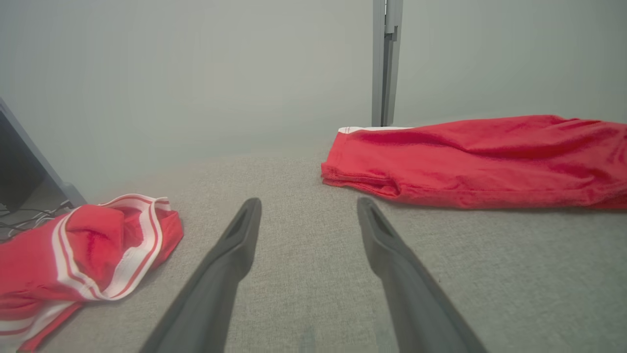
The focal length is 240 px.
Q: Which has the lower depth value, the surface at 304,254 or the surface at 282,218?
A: the surface at 304,254
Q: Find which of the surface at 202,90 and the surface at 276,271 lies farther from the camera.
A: the surface at 202,90
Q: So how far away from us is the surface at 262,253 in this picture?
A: about 208 mm
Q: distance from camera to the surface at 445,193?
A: about 214 mm
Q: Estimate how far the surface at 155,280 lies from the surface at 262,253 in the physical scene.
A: about 92 mm
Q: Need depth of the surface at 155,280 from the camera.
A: about 200 mm
